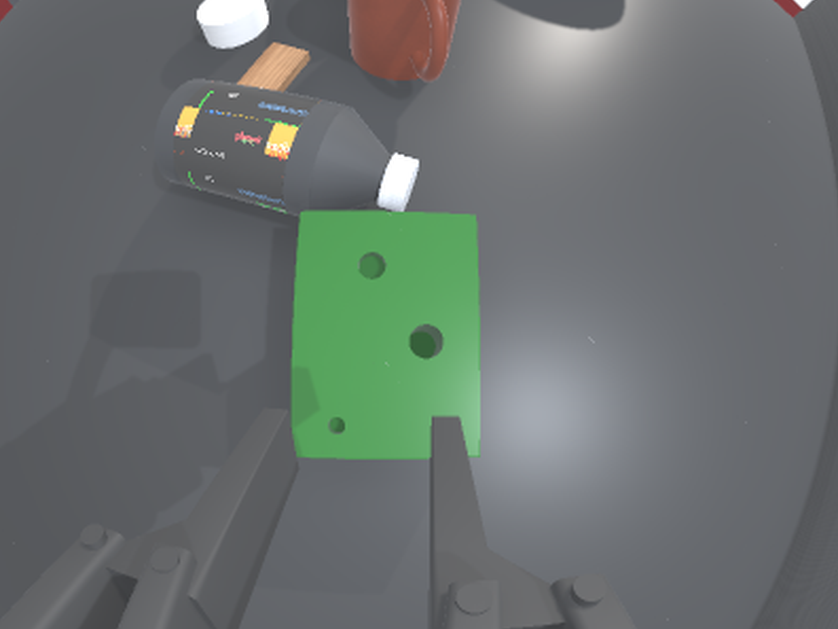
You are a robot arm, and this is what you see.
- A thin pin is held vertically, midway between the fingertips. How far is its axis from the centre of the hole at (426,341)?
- 40 mm.
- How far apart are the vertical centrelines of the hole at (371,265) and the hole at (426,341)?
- 42 mm.
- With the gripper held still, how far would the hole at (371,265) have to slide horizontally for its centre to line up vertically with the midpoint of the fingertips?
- 66 mm.
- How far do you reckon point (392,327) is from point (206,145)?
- 134 mm.
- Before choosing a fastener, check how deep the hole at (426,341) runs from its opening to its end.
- 28 mm.
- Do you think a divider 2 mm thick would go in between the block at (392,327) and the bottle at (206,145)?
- Yep.
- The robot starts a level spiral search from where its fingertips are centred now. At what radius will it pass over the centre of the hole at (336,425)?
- 16 mm.
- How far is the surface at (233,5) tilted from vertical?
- 89 deg.
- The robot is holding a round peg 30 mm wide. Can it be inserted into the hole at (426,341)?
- Nope.
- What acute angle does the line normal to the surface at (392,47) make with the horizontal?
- 0 deg.
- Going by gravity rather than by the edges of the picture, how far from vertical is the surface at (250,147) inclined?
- 60 deg.
